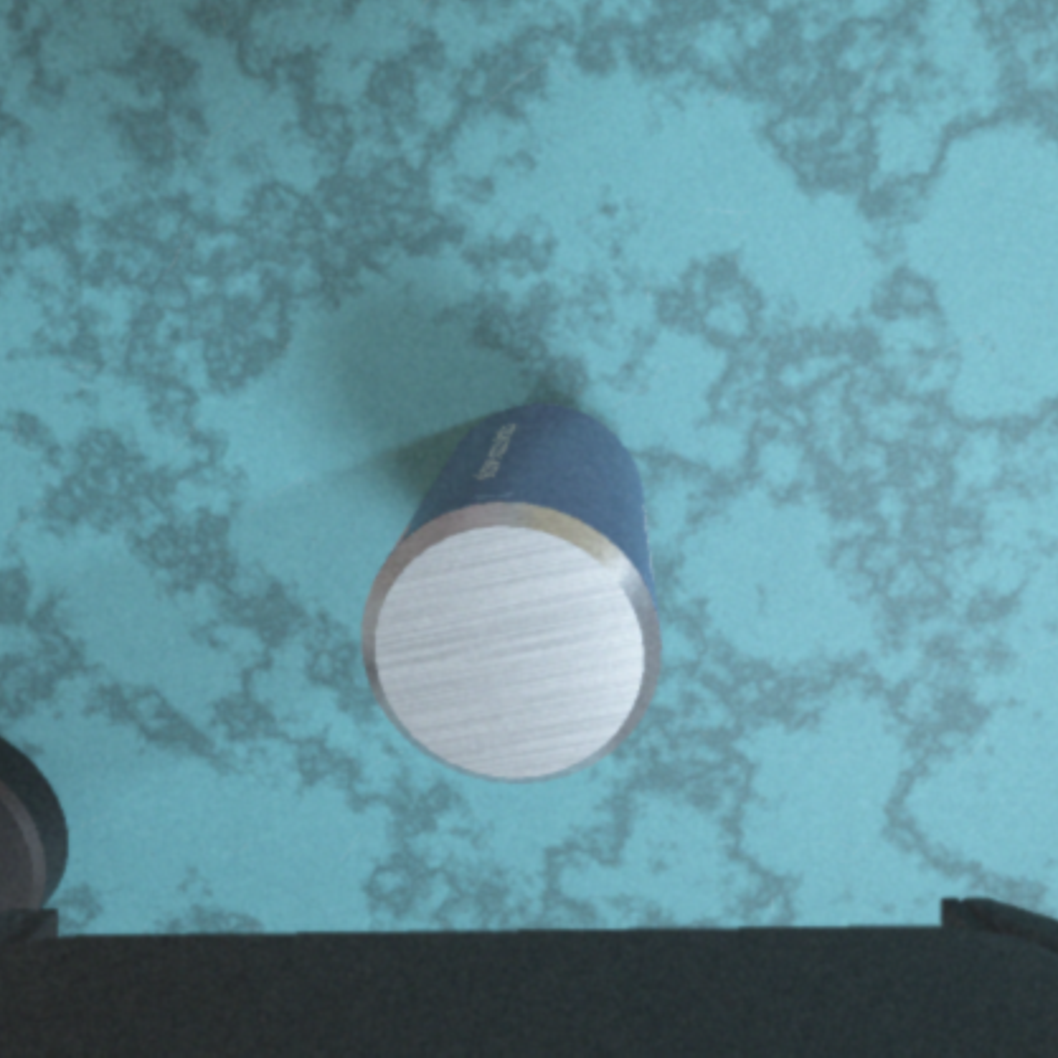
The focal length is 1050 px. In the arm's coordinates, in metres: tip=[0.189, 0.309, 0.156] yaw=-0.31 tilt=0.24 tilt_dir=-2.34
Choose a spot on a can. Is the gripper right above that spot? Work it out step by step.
Can: pixel (521, 602)
Going straight down, the gripper lands at: (545, 616)
Gap right in the image: about -0.005 m
Gap up in the image: about 0.004 m
Image right, in the arm's axes = (cos(yaw), sin(yaw)) = (cos(-0.31), sin(-0.31)) = (0.952, -0.305)
Image up, in the arm's axes = (-sin(yaw), cos(yaw)) = (0.305, 0.952)
Move = gap right * image right + gap up * image up = -0.005 * (0.952, -0.305) + 0.004 * (0.305, 0.952) = (-0.004, 0.005) m
Target = tip + move = (0.189, 0.309) + (-0.004, 0.005) = (0.185, 0.314) m
Distance to move = sqrt((-0.004)^2 + 0.005^2) = 0.006 m
Lined up (within 0.02 m)? 0.006 < 0.02, so yes
